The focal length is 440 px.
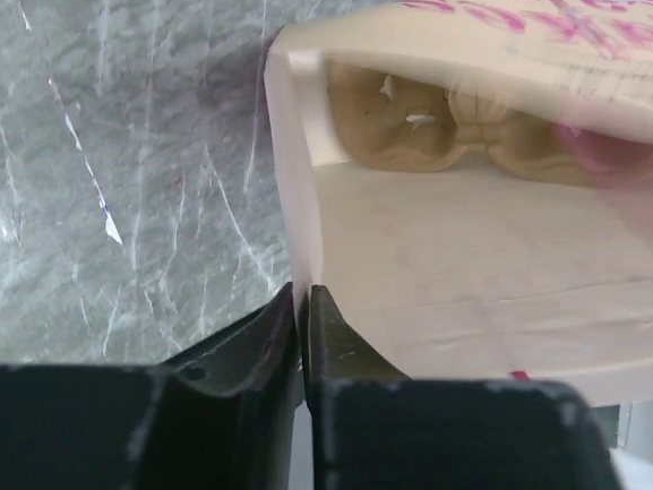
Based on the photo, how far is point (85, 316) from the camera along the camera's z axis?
0.30 m

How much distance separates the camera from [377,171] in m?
0.28

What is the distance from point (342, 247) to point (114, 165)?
158mm

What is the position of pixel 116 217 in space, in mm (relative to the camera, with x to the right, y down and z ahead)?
(-138, -18, 289)

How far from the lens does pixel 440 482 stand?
0.096 feet

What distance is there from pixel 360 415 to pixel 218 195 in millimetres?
312

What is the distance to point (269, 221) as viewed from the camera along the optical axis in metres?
0.36

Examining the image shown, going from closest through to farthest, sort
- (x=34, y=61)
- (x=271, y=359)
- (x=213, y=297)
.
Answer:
(x=271, y=359) < (x=34, y=61) < (x=213, y=297)

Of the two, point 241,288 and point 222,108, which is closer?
point 222,108

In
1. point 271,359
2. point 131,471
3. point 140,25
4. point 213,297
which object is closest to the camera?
point 131,471

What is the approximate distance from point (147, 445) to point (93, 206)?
0.28m

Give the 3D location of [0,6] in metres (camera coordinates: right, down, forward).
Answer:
(-0.167, -0.122, 0.222)

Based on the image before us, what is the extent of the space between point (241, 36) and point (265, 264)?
6.92 inches

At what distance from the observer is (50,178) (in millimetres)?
259

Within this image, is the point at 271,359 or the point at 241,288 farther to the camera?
the point at 241,288

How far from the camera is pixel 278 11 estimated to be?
1.030 ft

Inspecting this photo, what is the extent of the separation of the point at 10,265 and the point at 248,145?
6.76 inches

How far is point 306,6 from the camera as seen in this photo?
32.6 centimetres

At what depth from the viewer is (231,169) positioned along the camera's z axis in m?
0.33

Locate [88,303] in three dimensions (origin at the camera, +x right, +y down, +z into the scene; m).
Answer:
(-0.160, 0.039, 0.295)

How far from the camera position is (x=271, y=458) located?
0.226 feet

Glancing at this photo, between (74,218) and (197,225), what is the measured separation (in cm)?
8.2
